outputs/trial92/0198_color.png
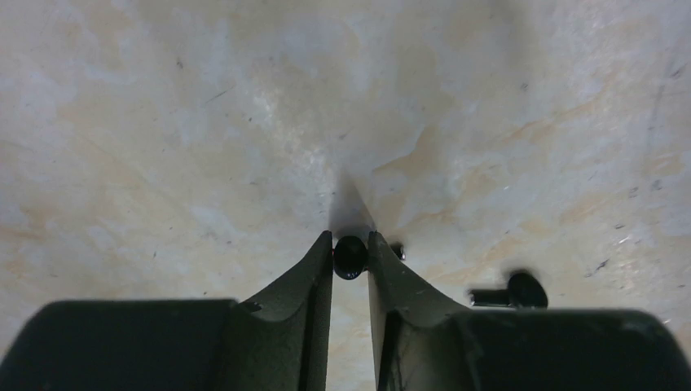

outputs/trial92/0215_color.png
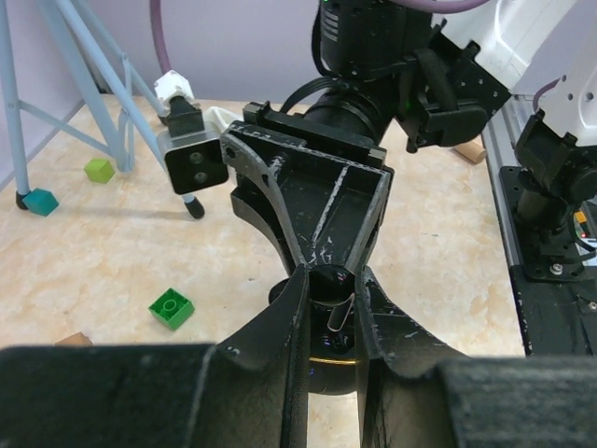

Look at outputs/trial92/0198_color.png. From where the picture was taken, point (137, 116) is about 0.136m away.
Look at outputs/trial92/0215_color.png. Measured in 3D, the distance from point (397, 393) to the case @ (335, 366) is 0.139m.
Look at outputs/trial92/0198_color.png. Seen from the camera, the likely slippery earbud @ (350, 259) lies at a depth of 0.146m.
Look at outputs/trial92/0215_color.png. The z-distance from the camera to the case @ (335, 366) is 0.178m.
